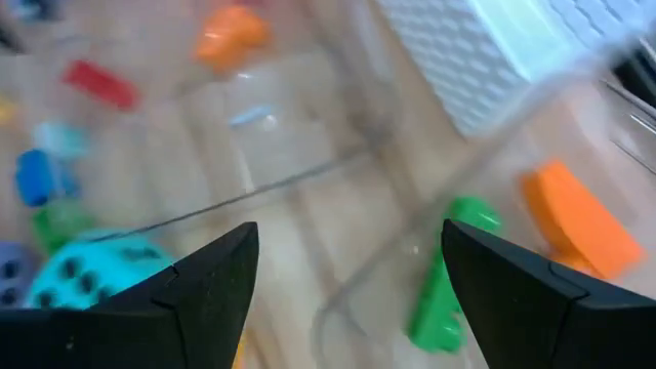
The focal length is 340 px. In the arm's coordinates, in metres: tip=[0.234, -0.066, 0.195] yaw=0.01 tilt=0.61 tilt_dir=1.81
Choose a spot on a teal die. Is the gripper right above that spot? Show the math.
Teal die: pixel (94, 268)
Going straight down, the gripper lands at: (373, 255)
Gap right in the picture ≈ -0.208 m
Gap up in the picture ≈ -0.012 m
Picture right, in the arm's axes = (cos(yaw), sin(yaw)) = (cos(0.01), sin(0.01)) = (1.000, 0.010)
Picture up, in the arm's axes = (-sin(yaw), cos(yaw)) = (-0.010, 1.000)
Move = gap right × picture right + gap up × picture up = -0.208 × (1.000, 0.010) + (-0.012) × (-0.010, 1.000) = (-0.208, -0.014) m
Target = tip + move = (0.234, -0.066) + (-0.208, -0.014) = (0.026, -0.080) m
Length of the move = √((-0.208)² + (-0.014)²) = 0.208 m
Lined up (within 0.02 m)? 0.208 ≥ 0.02, so no
